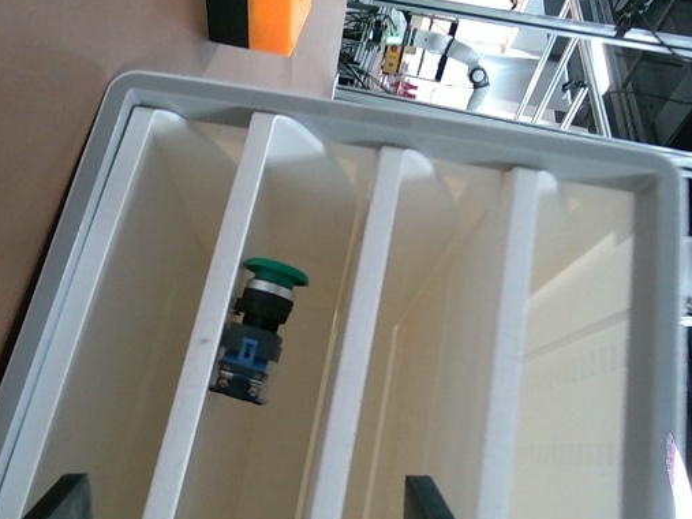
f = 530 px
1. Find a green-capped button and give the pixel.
(258, 328)
